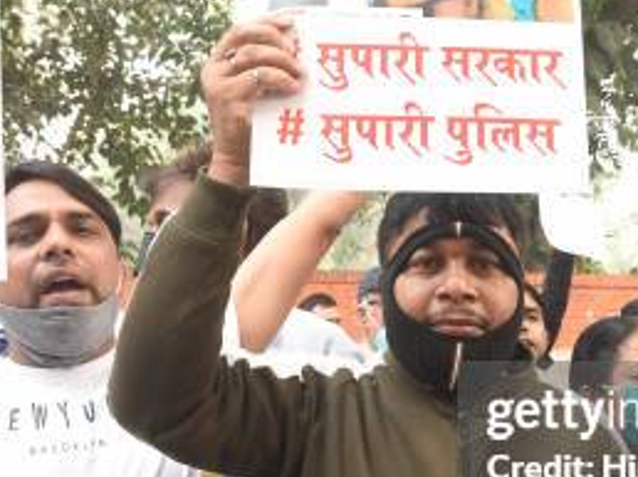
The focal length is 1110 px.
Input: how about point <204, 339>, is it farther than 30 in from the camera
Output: Yep
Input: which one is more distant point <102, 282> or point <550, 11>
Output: Point <102, 282>
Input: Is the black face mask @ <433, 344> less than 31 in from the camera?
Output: Nope
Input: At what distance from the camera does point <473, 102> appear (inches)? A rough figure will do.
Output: Around 44 in
